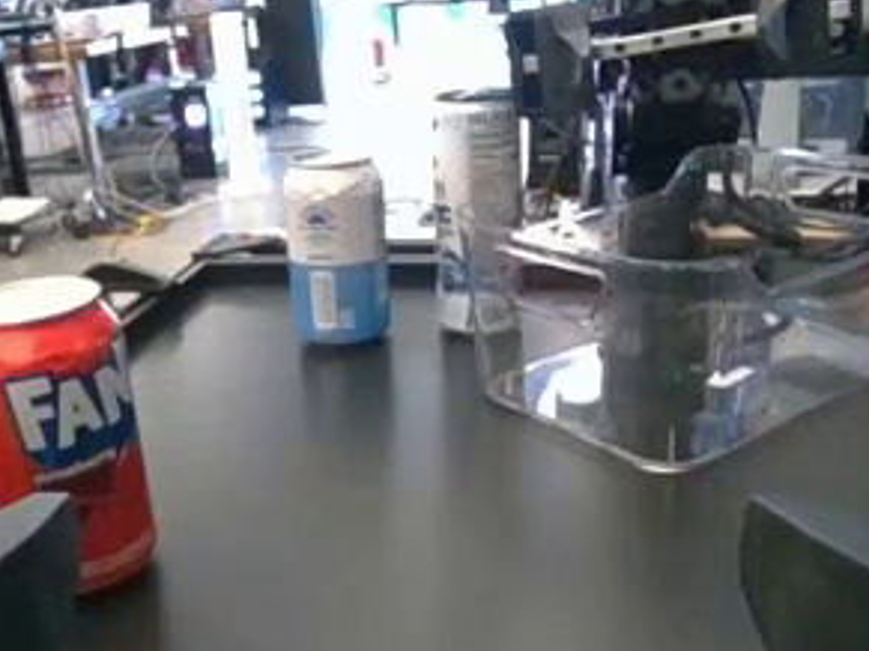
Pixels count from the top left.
(1) To reach the tall silver can @ (473, 120), does the blue-and-silver can @ (335, 189) need to go left or right, judging by the image?
Solution: right
(2) Does the blue-and-silver can @ (335, 189) have a width smaller than 10 cm? Answer yes or no.
Solution: Yes
